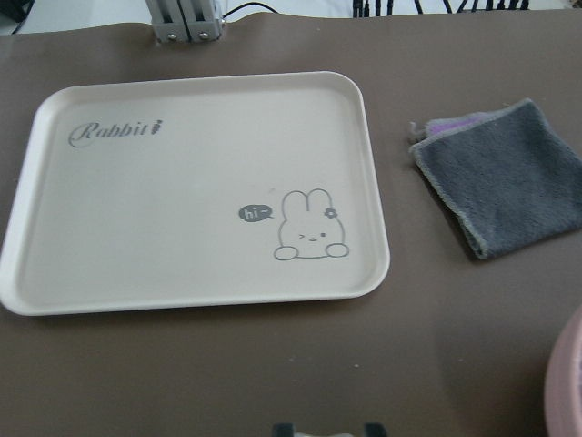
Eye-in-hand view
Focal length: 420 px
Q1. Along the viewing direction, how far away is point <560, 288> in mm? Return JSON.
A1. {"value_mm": 320}

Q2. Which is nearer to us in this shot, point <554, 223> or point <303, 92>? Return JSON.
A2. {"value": "point <554, 223>"}

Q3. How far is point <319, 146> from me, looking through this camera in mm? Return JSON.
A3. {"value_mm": 382}

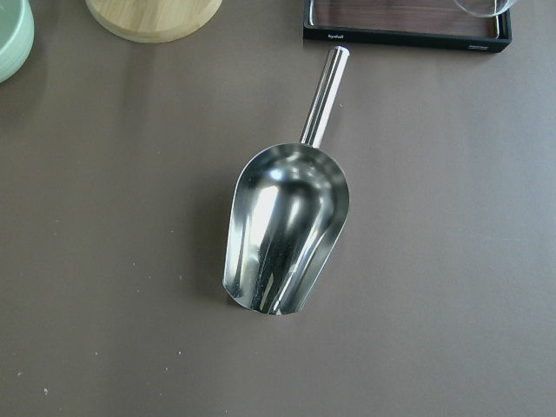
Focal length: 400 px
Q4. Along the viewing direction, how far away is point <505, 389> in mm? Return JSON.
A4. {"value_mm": 339}

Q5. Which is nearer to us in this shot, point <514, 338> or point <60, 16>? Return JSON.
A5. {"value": "point <514, 338>"}

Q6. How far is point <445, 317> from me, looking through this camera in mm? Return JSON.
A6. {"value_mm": 352}

